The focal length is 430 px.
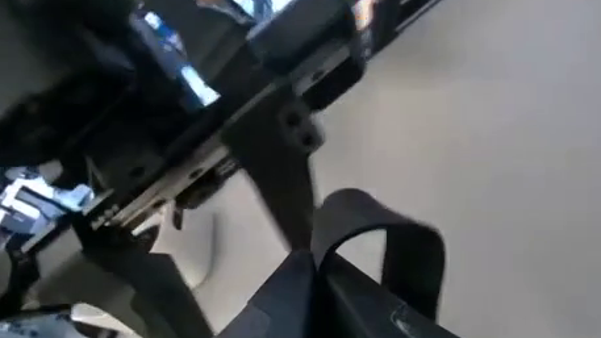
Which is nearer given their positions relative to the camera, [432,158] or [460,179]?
[460,179]

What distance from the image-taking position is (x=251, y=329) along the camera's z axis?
0.210 feet

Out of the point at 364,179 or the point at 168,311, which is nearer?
the point at 168,311

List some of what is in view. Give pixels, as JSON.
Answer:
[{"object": "black rubber band", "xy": [376, 236]}]

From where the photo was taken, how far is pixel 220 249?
512 millimetres

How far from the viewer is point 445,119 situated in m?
0.37

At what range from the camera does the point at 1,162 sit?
0.395 feet

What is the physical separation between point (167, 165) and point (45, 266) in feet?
0.18

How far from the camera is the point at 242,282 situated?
443 millimetres

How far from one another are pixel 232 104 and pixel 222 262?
0.37m

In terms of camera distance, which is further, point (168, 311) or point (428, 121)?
point (428, 121)

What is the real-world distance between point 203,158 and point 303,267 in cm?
8.1

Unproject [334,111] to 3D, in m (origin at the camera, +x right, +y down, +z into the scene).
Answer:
(0.038, -0.065, 0.495)

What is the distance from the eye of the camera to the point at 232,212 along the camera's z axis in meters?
0.54

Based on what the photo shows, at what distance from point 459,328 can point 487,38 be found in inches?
9.95

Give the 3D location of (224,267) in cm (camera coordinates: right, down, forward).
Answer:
(-8.9, 11.5, 48.5)

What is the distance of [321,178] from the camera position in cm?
44.3

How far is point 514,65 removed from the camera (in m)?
0.35
